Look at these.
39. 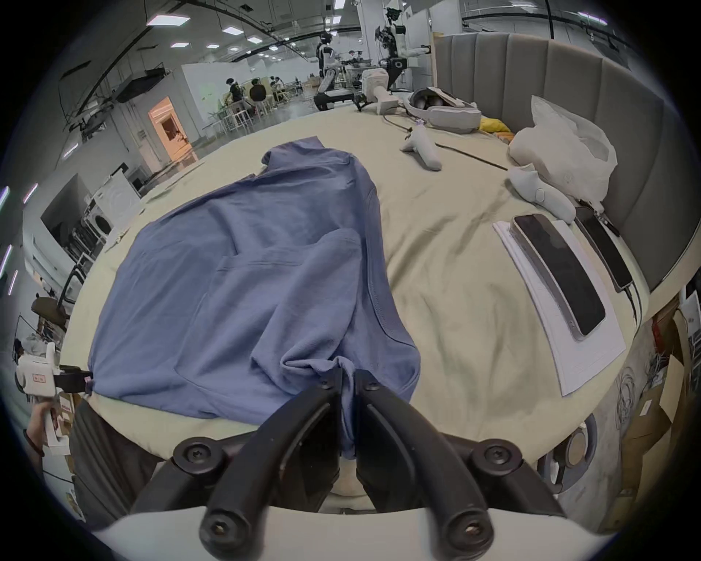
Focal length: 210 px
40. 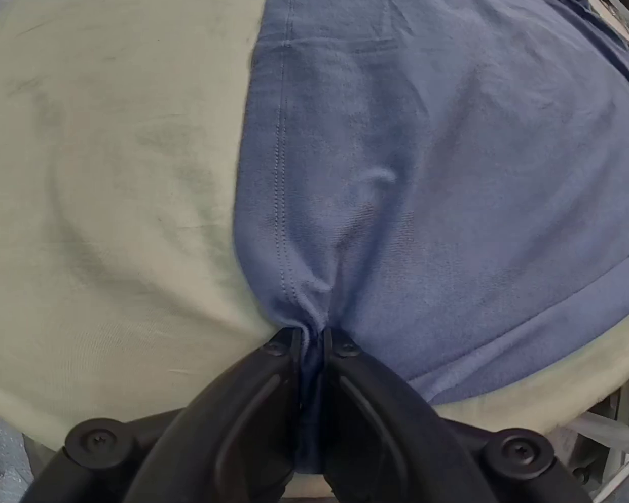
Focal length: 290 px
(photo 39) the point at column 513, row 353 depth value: 0.131 m
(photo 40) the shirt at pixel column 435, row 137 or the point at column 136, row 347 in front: the point at column 136, row 347
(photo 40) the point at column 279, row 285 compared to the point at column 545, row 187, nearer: the point at column 279, row 285
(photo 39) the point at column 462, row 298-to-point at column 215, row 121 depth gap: 3.739 m
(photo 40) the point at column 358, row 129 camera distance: 0.158 m
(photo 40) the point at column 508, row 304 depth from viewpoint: 0.143 m
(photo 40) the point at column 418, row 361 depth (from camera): 0.133 m
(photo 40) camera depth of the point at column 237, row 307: 0.138 m
